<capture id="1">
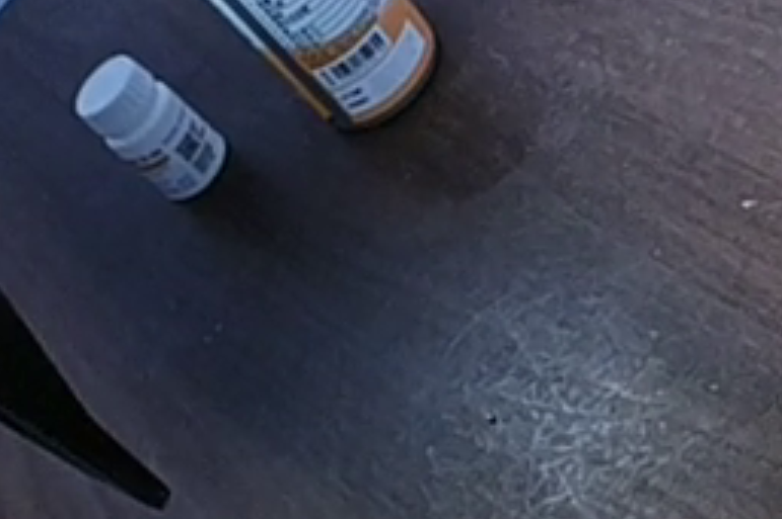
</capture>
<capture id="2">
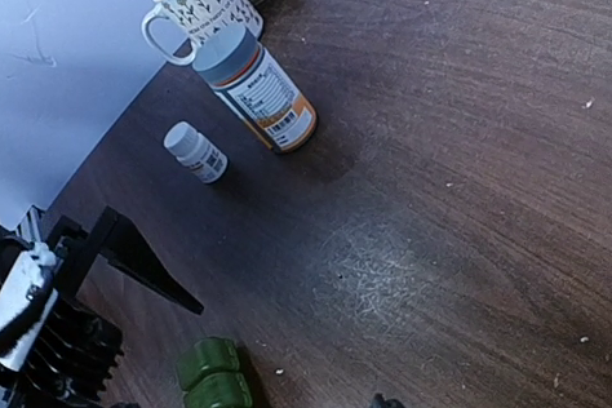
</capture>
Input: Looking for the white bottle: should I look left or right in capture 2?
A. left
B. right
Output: A.
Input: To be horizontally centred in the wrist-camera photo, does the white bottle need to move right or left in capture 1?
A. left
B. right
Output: B.
